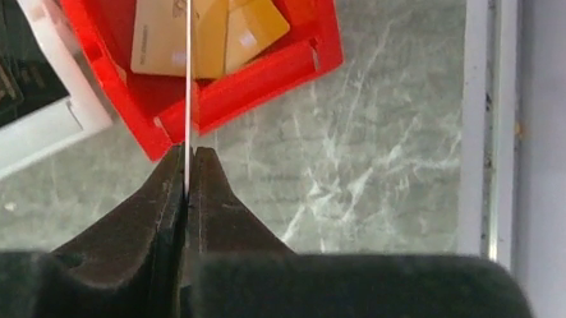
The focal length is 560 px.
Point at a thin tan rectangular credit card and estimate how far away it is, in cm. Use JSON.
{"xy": [160, 50], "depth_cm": 32.8}
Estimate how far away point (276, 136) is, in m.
0.33
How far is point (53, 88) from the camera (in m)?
0.33
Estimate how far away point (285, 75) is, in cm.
30.1
